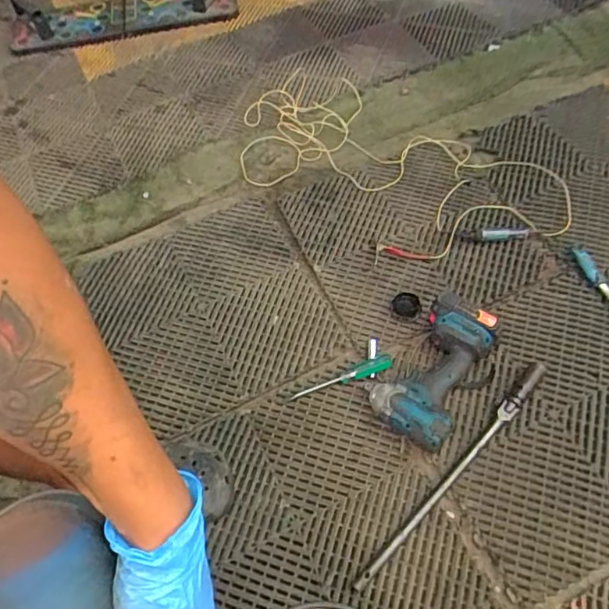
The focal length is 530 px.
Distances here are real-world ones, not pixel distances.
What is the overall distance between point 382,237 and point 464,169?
8.89 inches

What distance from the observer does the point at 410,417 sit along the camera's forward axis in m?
0.785

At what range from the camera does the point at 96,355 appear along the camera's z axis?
0.275 meters

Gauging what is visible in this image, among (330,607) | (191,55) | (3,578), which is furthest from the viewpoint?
(191,55)

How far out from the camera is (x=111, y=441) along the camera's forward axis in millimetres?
280

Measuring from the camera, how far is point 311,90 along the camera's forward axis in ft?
4.222

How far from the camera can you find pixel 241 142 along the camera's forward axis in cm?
121.3

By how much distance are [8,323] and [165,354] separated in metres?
0.727

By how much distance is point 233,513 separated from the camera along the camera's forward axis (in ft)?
2.626

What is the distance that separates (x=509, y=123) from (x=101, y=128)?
0.928 meters

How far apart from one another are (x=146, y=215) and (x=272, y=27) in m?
0.634

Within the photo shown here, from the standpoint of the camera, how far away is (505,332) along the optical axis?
909 mm

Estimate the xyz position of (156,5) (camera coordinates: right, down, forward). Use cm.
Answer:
(-42.0, -85.0, 151.4)

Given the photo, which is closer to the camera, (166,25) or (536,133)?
(536,133)

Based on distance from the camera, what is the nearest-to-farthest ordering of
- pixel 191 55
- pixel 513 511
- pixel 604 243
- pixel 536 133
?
pixel 513 511, pixel 604 243, pixel 536 133, pixel 191 55

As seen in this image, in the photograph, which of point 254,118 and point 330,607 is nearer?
point 330,607

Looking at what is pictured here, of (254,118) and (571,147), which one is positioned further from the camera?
(254,118)

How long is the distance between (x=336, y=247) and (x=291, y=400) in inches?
12.56

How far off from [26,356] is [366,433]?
0.660 m

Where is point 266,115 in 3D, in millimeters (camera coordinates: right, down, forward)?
(-88, -437, 1236)

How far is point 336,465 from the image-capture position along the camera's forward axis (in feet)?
2.698

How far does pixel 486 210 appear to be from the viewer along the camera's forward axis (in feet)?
3.267

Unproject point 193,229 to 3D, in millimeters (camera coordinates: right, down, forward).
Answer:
(-229, -153, 1096)
